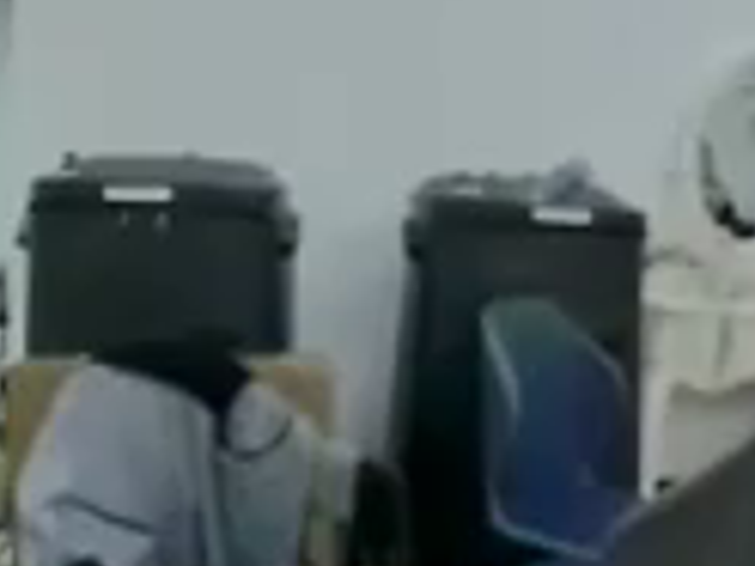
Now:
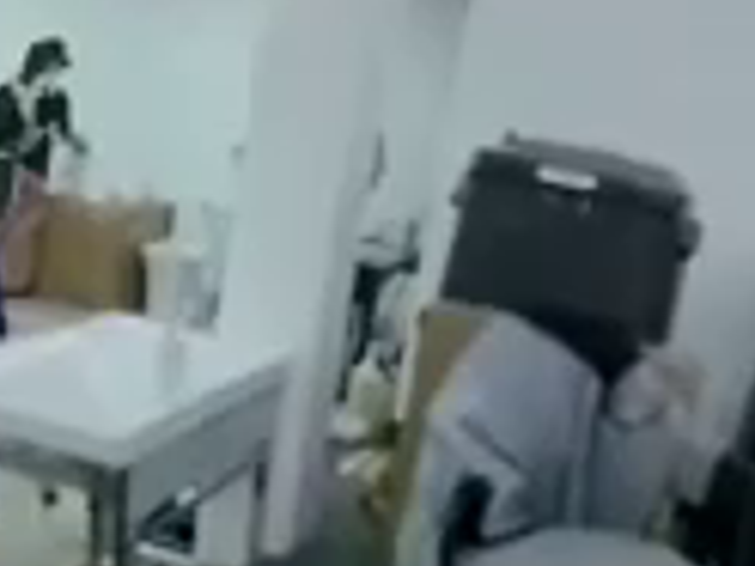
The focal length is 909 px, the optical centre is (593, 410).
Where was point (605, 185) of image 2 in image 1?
[183, 193]
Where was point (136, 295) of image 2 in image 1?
out of view
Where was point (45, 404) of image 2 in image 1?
out of view
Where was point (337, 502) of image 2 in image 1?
out of view
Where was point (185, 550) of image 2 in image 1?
out of view
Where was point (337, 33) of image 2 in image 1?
out of view
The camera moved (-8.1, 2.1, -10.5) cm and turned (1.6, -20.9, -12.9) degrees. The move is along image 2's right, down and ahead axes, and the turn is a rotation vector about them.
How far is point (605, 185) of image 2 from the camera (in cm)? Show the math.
In image 1: (183, 193)
Lens distortion: too large to triangulate
Depth by eye ~ 198.1 cm
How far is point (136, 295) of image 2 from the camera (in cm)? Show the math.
In image 1: out of view, so can't triangulate
Depth by eye ~ 487.8 cm
